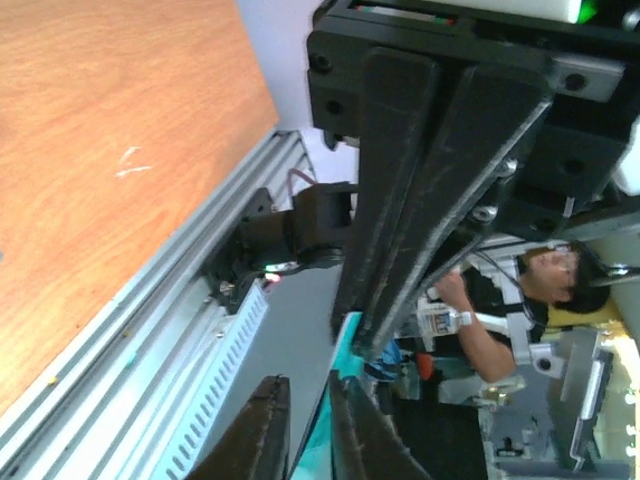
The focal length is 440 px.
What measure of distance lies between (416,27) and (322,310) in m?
0.646

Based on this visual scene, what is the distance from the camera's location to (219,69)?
0.562 meters

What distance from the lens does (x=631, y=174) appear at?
34.8 cm

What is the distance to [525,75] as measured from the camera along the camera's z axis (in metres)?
0.109

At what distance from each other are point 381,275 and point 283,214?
39.9cm

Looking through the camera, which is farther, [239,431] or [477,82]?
[477,82]

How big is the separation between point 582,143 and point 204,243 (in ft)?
1.277

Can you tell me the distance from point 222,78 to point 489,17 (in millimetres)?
498

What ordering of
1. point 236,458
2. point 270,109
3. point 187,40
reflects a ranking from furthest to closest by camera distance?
1. point 270,109
2. point 187,40
3. point 236,458

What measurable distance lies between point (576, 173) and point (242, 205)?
1.457 feet

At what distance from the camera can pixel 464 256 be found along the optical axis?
0.143 metres

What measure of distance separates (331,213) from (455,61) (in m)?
0.341

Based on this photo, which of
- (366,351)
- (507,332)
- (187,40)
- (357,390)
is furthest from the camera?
(507,332)

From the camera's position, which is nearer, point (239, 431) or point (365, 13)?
point (239, 431)

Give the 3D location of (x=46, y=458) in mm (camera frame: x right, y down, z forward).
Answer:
(-173, 138, 268)

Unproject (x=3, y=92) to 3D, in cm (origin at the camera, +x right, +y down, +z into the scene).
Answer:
(-21.1, -9.9, 28.3)

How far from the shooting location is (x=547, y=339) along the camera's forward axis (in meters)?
0.814

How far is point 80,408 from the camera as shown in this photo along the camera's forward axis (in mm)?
297

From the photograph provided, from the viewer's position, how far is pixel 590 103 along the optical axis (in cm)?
12.8

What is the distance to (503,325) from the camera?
831mm

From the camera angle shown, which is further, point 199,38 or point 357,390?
point 199,38

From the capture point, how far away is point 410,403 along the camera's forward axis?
1.557 m

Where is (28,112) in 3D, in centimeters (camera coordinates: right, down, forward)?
(-20.4, -8.9, 29.7)
